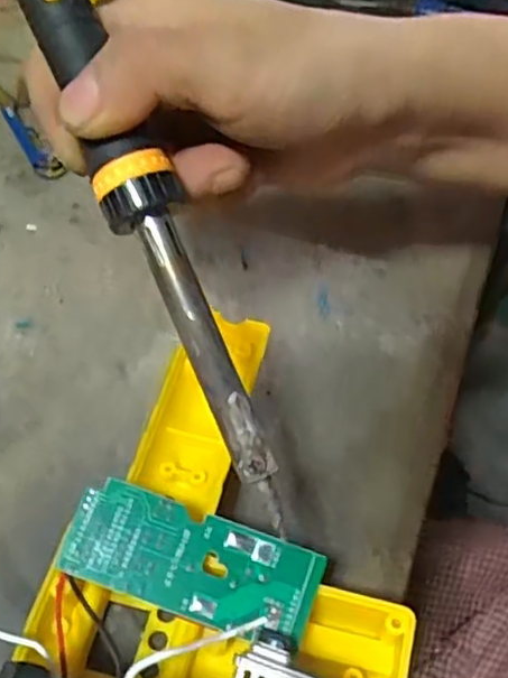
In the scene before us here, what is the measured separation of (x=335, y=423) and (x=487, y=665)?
0.188 meters

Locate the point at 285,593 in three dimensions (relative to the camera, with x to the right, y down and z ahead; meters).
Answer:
(0.010, 0.082, 0.229)

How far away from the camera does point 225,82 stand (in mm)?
211

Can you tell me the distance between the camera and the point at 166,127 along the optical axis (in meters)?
0.232

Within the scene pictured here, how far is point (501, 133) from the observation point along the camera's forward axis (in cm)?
27.5

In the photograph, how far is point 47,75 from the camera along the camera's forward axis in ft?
0.736

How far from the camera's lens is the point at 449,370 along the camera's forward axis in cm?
32.9

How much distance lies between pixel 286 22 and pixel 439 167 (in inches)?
3.36

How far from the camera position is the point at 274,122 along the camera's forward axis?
0.221 m

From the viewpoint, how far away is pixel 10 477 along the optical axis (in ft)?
0.929

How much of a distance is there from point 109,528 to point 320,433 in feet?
0.353

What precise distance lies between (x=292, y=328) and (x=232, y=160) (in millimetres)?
118

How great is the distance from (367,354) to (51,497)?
0.487ft

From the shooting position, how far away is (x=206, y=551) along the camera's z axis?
0.763 ft

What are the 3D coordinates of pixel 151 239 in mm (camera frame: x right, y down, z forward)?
(-31, -29, 221)

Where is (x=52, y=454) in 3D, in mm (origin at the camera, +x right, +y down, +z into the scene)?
(-81, 47, 289)

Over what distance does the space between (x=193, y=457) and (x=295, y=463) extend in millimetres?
47

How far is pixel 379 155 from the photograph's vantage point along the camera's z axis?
25.9 cm
